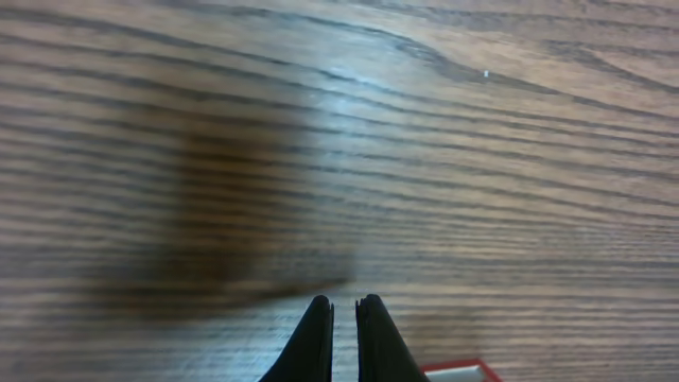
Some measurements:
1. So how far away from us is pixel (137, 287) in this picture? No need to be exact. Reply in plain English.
The photo places pixel (137, 287) at a depth of 97 millimetres.
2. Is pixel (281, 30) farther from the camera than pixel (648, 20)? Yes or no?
no
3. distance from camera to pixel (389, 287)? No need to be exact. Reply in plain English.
Relative to the camera, pixel (389, 287) sits at a depth of 113 millimetres.
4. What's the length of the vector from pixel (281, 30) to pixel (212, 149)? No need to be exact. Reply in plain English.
The estimated distance from pixel (212, 149) to pixel (281, 30) is 38 millimetres.
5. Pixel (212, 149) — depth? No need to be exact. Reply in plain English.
Pixel (212, 149) lies at roughly 96 millimetres from the camera.
